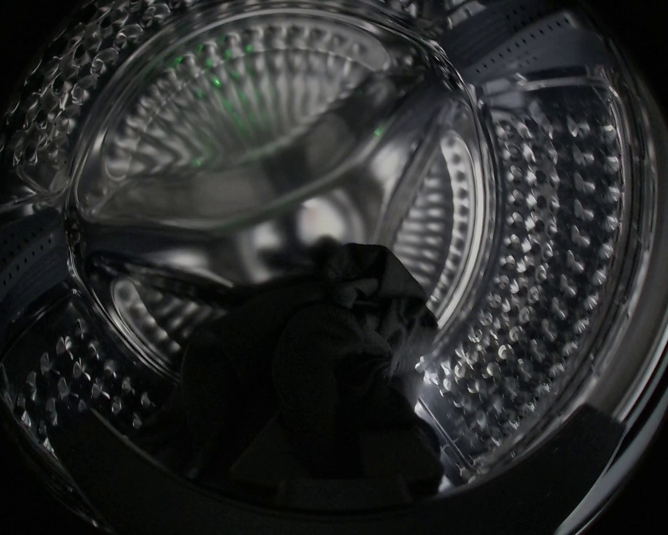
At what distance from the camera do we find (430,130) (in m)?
0.133

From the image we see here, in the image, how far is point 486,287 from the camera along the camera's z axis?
8.33 inches

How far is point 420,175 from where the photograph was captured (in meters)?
0.146

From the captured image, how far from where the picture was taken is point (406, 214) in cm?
15.5

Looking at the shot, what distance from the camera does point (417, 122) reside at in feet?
0.408

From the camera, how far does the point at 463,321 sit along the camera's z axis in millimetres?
226

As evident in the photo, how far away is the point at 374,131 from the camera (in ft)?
0.375

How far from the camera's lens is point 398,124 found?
12.0 cm

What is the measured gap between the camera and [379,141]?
119 millimetres
